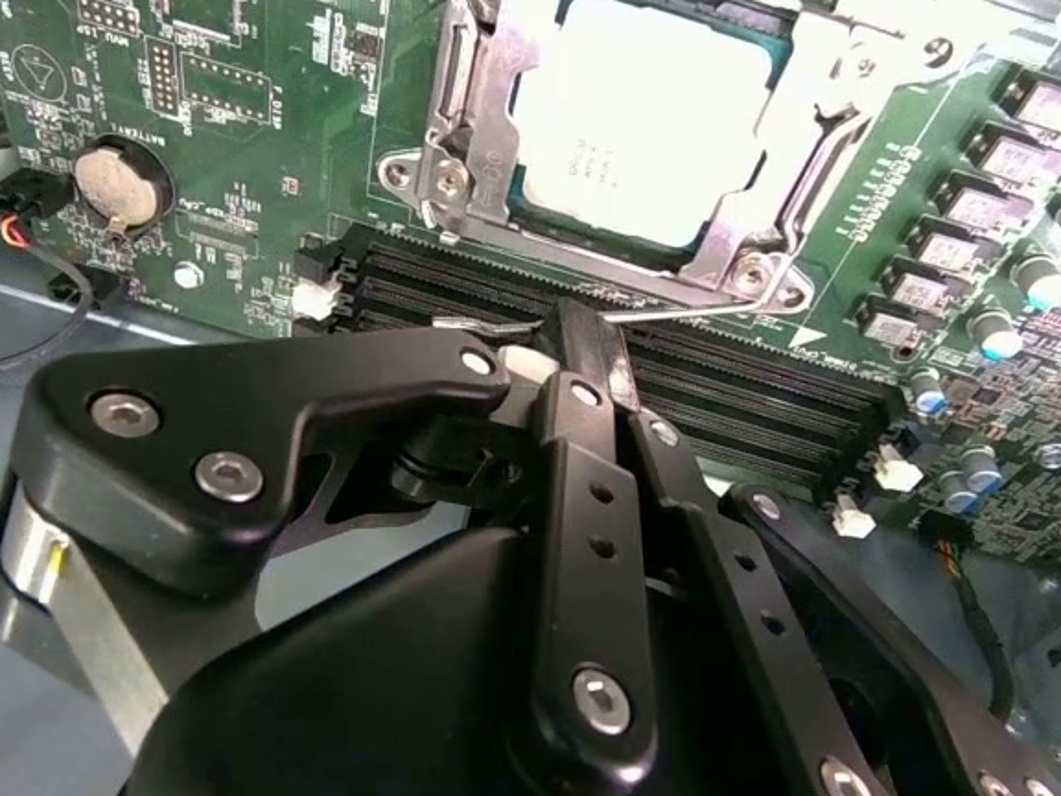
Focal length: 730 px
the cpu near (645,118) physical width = 0.048 m
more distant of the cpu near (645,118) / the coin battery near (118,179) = the coin battery
